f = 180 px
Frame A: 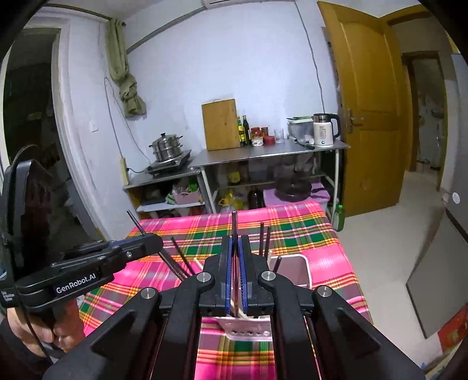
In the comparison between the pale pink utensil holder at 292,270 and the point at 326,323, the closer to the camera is the point at 326,323.
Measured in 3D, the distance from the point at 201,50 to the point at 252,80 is 0.6 m.
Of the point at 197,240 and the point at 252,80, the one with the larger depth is the point at 252,80.
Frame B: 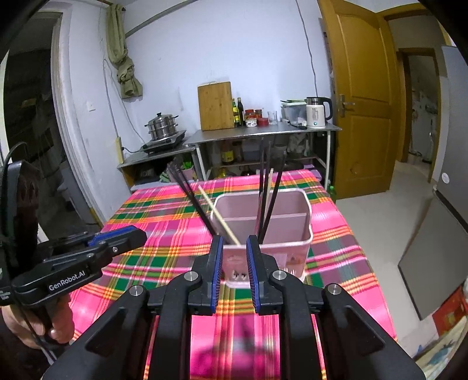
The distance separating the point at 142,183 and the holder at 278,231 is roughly 1.5 m.
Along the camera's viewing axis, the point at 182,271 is 0.3 m out.
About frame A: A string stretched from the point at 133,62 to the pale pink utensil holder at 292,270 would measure 2.1 m.
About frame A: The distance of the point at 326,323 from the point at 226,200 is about 1.6 m.
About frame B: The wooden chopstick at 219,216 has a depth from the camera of 0.3 m.
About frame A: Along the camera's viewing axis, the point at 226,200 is 1.6 m out.
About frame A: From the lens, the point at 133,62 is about 1.2 m away.
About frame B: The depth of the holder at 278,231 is 0.3 m.
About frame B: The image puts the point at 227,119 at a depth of 1.5 m.
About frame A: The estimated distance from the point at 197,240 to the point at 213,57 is 1.6 m.
